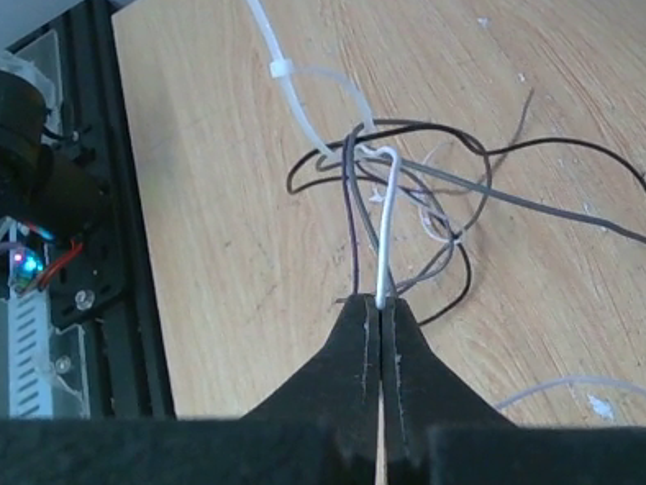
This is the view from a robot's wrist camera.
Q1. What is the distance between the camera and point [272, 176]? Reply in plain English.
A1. I'd estimate 50.4 centimeters.

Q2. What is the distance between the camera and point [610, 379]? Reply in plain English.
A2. I'd estimate 32.6 centimeters.

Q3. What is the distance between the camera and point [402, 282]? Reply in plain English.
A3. I'd estimate 41.0 centimeters.

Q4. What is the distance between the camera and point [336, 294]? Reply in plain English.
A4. I'd estimate 42.9 centimeters.

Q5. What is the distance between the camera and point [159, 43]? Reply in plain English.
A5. I'd estimate 65.7 centimeters.

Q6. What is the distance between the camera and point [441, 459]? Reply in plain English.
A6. I'd estimate 3.2 centimeters.

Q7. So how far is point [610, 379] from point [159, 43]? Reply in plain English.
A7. Roughly 52.9 centimeters.

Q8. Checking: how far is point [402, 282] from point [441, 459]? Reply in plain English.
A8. Around 38.1 centimeters, point to point.

